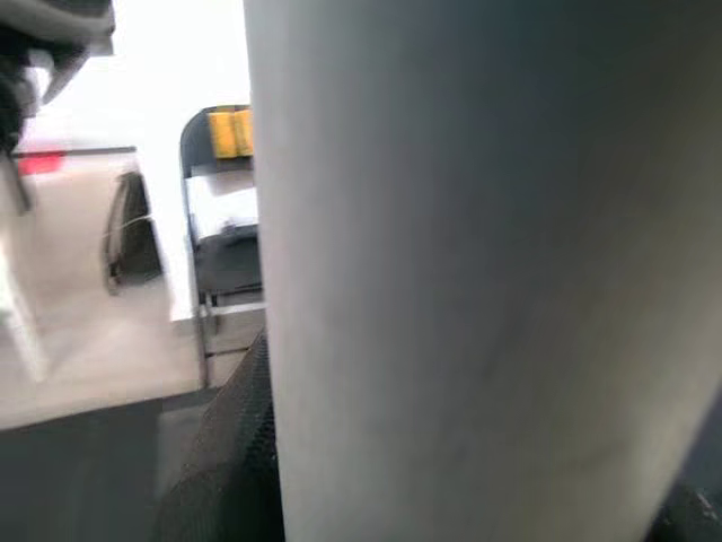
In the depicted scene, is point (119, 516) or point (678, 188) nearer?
point (678, 188)

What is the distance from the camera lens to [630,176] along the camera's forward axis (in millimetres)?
44

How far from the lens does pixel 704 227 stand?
1.84 inches

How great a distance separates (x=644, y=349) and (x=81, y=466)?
276mm

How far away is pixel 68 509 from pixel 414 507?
0.234 m

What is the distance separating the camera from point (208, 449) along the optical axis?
63mm

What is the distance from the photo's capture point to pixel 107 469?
238 millimetres

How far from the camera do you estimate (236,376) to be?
2.90 inches

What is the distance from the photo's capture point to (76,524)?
21.5 centimetres

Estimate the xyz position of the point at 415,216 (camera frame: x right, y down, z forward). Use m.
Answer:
(0.006, -0.005, 0.047)

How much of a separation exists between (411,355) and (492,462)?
0.018 meters

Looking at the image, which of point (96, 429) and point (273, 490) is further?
point (96, 429)

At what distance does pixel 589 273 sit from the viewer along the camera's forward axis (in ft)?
0.155

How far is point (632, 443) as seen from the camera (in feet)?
0.188

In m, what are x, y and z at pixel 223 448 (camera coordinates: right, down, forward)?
(-0.019, 0.025, 0.063)

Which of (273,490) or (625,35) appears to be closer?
(625,35)

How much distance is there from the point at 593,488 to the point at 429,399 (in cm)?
2.6
